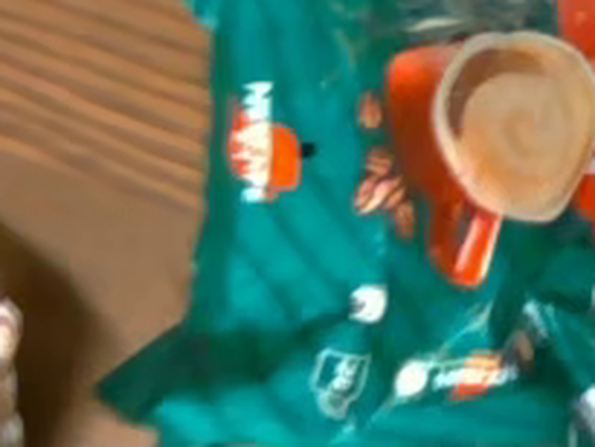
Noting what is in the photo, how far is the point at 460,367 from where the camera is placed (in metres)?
0.26

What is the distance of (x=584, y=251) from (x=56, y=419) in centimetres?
19.8

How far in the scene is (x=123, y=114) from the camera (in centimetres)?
37.5

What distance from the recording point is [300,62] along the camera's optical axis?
1.001 ft

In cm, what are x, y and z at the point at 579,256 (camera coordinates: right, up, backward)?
(8.5, -1.0, -27.8)

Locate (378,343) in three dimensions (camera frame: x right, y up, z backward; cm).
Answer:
(2.4, -3.5, -27.6)

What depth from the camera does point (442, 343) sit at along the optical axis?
25.8 cm

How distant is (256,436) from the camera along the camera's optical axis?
0.945 ft

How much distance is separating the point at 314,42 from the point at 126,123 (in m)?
0.10

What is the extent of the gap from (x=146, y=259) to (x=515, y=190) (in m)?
0.16

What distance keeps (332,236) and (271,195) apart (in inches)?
1.05

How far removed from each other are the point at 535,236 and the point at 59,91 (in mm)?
203

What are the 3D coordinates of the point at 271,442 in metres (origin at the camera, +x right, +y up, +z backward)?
(-0.006, -0.063, -0.286)

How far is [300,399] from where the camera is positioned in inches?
11.15

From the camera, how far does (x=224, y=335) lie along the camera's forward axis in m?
0.32

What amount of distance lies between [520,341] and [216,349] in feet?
0.33

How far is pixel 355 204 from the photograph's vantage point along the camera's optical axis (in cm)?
28.8

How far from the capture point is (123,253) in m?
0.37
